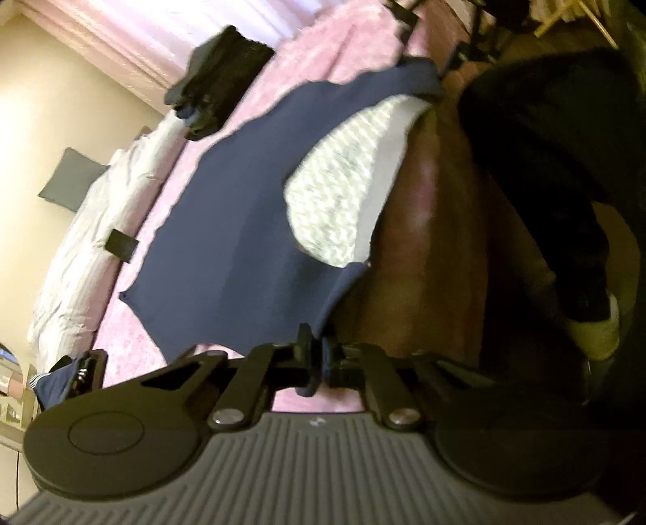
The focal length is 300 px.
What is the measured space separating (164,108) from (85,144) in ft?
2.216

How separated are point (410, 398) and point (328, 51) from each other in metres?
0.575

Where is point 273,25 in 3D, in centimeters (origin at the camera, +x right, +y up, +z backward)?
(-22.4, 119.2, -121.0)

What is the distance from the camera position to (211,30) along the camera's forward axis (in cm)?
126.9

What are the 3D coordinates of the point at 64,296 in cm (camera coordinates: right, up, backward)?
(-84.2, -13.4, -73.3)

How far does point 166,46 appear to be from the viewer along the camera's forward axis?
1.354 m

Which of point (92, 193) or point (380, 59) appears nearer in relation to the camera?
point (380, 59)

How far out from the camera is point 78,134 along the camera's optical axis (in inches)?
59.10

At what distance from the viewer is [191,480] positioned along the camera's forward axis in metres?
0.039

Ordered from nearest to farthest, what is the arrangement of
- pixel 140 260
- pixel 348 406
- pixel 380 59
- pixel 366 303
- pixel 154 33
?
pixel 348 406, pixel 366 303, pixel 380 59, pixel 140 260, pixel 154 33

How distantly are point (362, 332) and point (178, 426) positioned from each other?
0.418 feet

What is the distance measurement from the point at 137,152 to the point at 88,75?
3.769ft

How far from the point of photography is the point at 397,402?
0.210 feet

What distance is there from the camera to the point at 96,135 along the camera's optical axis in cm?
161.1

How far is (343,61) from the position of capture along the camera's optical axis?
37.6cm

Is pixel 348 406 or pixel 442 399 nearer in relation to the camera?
pixel 442 399

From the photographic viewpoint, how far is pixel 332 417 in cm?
6.1

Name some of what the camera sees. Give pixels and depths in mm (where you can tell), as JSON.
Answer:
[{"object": "navy garment", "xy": [226, 225]}, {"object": "pink bed cover", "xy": [334, 53], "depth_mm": 425}, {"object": "white duvet", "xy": [93, 225], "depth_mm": 1196}, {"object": "brown glossy footboard", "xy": [424, 242], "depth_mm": 181}]
